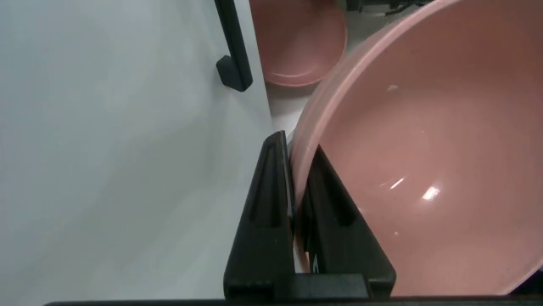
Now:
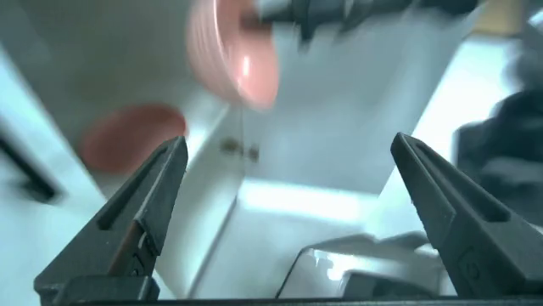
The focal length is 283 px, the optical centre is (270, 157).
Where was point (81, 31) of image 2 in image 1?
out of view
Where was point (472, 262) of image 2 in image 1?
on the gripper
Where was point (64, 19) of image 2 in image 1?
out of view
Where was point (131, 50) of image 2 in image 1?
out of view
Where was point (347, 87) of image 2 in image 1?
out of view
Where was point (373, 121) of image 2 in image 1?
out of view
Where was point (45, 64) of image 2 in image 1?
out of view
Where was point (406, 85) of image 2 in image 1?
out of view
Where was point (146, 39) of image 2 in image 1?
out of view
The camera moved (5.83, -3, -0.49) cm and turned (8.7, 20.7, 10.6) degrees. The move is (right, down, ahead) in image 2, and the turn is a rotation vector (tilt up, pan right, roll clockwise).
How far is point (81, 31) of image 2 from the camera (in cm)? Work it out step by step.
Match in image 1: out of view, so can't triangulate
Depth ≈ 64.4 cm
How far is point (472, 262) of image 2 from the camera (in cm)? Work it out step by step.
Match in image 1: it moves with the camera, so can't triangulate
Depth ≈ 8.0 cm
